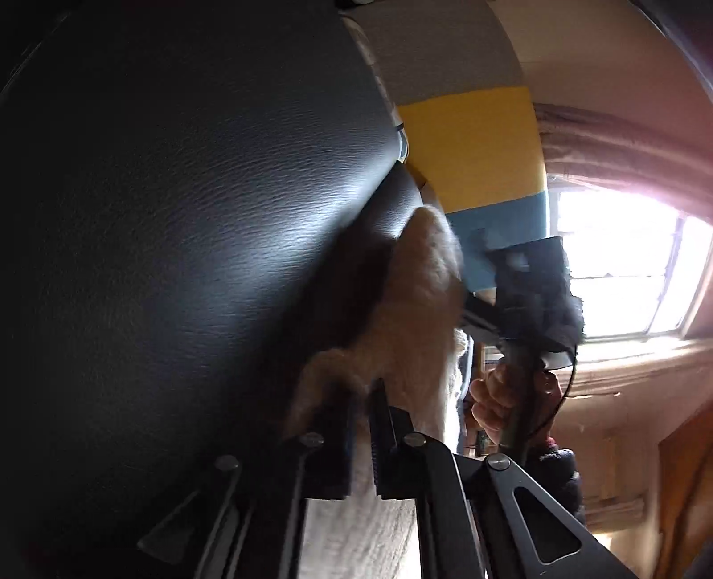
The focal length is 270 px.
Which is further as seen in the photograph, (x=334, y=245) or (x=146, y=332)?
(x=334, y=245)

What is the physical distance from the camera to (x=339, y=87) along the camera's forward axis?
165 millimetres

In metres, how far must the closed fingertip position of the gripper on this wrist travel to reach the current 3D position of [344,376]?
0.03

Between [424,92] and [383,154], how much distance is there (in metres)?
0.58

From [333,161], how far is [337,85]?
0.09 metres

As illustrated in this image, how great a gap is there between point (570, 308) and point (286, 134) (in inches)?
8.44

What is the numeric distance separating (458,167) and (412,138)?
16.2 cm

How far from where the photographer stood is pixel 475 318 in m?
0.21

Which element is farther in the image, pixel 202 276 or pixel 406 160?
pixel 406 160

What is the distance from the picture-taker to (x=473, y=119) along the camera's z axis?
58.4cm

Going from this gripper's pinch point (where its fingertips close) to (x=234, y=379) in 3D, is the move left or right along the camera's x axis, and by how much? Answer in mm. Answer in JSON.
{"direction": "left", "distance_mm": 43}

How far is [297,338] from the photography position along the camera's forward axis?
12.0 cm

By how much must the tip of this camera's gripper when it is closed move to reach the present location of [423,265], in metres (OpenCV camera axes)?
(0.039, -0.062, 0.023)

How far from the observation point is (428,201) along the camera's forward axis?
70.9 cm

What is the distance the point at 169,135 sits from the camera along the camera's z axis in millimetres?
61

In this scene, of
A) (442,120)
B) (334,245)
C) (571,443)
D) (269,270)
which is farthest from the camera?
(571,443)

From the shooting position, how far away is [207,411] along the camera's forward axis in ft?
0.25

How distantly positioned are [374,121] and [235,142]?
0.623ft

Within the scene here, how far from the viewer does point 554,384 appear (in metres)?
0.17

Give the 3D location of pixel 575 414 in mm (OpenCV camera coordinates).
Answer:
(2055, 958, 1817)

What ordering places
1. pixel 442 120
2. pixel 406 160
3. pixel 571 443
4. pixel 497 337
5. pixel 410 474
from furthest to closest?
pixel 571 443
pixel 406 160
pixel 442 120
pixel 497 337
pixel 410 474

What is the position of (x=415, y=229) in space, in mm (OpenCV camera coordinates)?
(37, -52, 164)

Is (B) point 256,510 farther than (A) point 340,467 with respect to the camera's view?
No

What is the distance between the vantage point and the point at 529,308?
176 mm

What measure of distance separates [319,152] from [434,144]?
27.38 inches

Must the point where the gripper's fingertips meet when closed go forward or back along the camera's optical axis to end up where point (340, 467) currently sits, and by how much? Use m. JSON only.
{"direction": "back", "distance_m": 0.060}

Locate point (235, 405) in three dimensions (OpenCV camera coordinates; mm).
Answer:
(-43, 33, 88)
